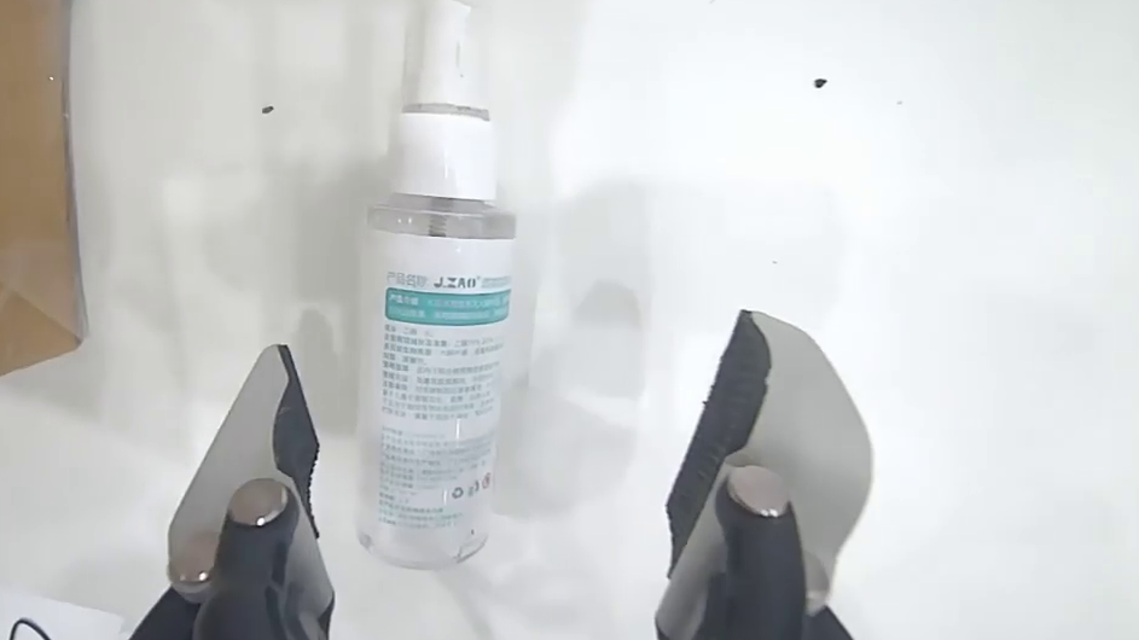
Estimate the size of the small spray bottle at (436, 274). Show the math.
Real size ~ 14.6 cm
Edges: (418, 567), (454, 1)
Size in pixels = sqrt((454 - 418)**2 + (567 - 1)**2) = 567 px
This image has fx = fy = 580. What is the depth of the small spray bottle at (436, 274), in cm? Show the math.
Depth = focal length * real size / size in pixels = 580 * 14.6 / 567 = 14.9 cm
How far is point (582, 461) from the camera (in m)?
0.180
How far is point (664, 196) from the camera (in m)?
0.157
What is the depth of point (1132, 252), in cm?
14.2
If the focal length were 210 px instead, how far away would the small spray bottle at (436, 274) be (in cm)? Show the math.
Depth = focal length * real size / size in pixels = 210 * 14.6 / 567 = 5.4 cm
